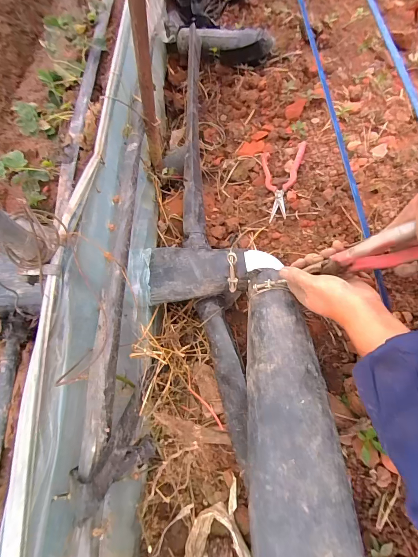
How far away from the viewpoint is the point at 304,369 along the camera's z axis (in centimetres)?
40.0

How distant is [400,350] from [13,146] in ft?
4.996

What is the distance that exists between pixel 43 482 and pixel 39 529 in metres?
0.043

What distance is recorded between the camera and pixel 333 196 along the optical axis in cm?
61.6

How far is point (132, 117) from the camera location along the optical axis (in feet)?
1.976

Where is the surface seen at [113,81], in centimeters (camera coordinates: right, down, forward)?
(-16.6, -34.1, 52.4)

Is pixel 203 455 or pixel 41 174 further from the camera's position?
pixel 41 174

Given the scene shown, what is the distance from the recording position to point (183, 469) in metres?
0.489

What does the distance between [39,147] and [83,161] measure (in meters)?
0.613

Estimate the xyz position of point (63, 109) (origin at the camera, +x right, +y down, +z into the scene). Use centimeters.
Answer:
(-44.2, -51.2, 91.8)

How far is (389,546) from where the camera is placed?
372 mm

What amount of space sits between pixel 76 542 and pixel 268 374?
27.5 centimetres

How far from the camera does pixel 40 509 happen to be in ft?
1.001

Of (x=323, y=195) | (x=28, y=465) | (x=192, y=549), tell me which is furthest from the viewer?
(x=323, y=195)

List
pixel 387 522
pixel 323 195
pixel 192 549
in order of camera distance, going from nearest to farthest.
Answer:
pixel 387 522 → pixel 192 549 → pixel 323 195

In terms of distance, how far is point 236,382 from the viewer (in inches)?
18.86

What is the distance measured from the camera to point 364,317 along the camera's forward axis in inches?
13.89

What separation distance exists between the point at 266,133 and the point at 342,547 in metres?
0.763

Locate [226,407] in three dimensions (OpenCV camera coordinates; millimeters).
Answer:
(28, 210, 491)

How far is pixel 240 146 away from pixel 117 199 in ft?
1.291

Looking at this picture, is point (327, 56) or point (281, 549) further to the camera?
point (327, 56)

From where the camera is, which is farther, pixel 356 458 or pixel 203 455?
pixel 203 455

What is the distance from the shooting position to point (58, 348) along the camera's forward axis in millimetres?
347
